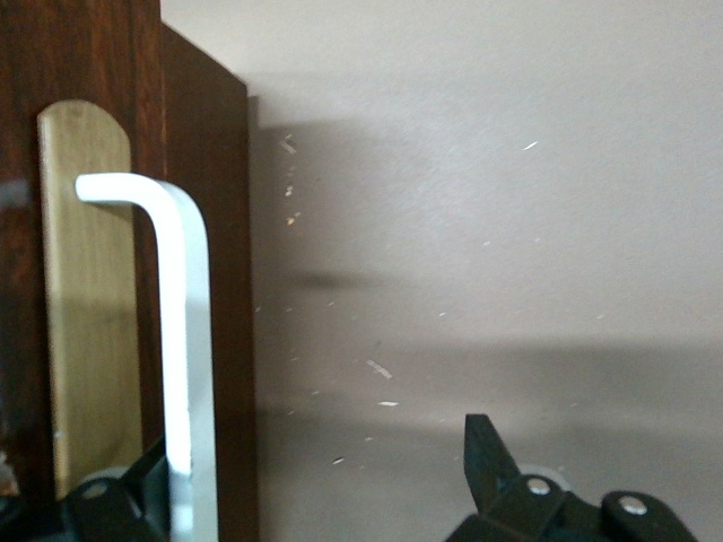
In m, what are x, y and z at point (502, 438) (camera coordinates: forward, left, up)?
(0.133, -0.042, -0.050)

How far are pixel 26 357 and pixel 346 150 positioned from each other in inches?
7.18

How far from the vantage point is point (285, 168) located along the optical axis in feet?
0.867

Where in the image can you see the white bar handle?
(182, 339)

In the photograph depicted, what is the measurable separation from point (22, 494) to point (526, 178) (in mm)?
240

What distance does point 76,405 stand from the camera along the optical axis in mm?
133

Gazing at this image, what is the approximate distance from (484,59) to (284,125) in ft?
0.391

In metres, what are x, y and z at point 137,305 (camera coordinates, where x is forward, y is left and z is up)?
(0.154, 0.081, -0.010)

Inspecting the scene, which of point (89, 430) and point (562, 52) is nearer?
point (89, 430)

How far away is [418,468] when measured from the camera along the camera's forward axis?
0.255 m

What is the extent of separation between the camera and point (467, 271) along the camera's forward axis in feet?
0.791

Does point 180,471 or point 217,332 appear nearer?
point 180,471

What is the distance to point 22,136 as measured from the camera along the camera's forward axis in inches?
5.11

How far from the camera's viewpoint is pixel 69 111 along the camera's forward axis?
0.139m

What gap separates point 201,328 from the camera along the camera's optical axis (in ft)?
0.415

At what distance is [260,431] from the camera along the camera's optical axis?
0.279 m

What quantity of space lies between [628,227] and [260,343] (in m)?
0.217

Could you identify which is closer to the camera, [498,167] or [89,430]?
[89,430]
